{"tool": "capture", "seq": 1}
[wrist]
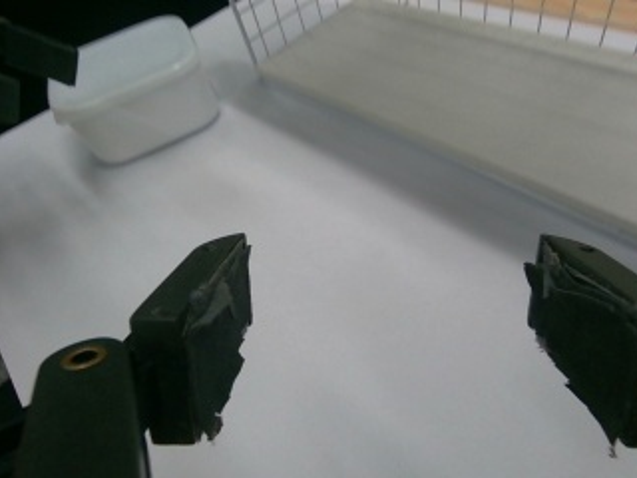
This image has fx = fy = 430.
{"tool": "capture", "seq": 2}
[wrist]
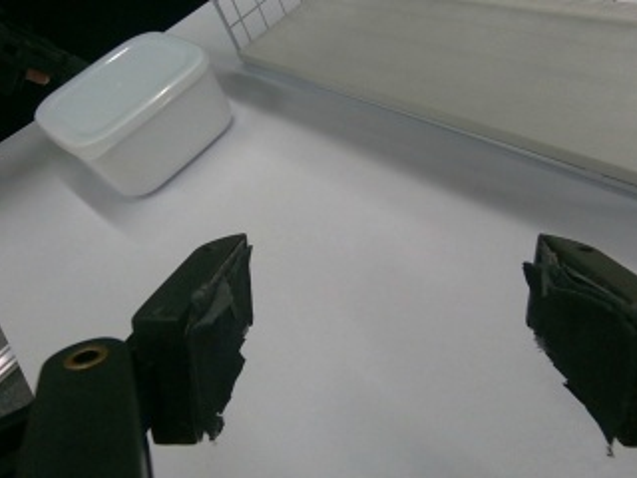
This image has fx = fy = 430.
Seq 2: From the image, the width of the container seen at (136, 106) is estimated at 0.115 meters.
